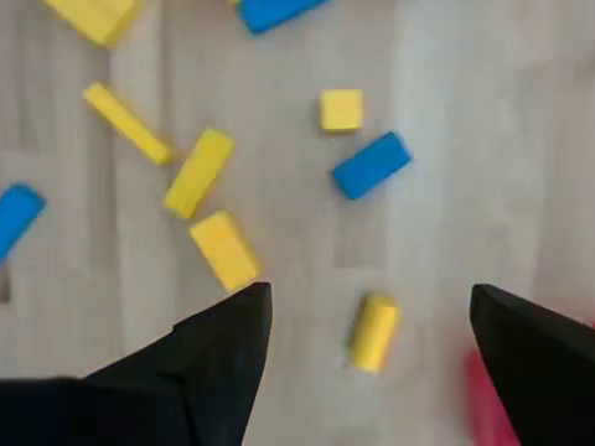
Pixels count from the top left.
(1) Would it be wrong to say the gripper is to the left of the long yellow block at pixel (203, 165) in the wrist camera image?
Solution: yes
(2) If the image is given a quarter turn counterclockwise, would the long yellow block at pixel (203, 165) end up above or below the blue block at pixel (3, 227)?
Solution: above
